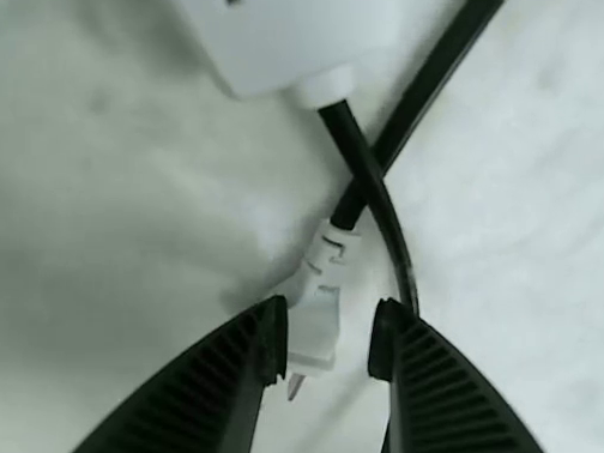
Input: Which is nearer to the camera, would you say: the loose white plug at (318, 326) or the spot at (167, 92)?
Output: spot at (167, 92)
Input: what depth is the bench at (77, 179) at
Measure in centimetres. Just the number.
Output: 10.5
Input: How far from the camera would you say the spot at (432, 37) is in centimetres? Just the number.
Output: 9.0
Input: farther from camera: the spot at (140, 285) than the spot at (138, 112)? True or false?
Output: true
Input: Estimate depth: the spot at (603, 121). Measure in centimetres. Just the number.
Output: 9.9
Input: From the camera, how far is the spot at (394, 339) in centimetres? Just the number.
Output: 11.3
Input: i need the depth for the spot at (189, 378)
Measure in centimetres. Just the number.
Output: 10.1
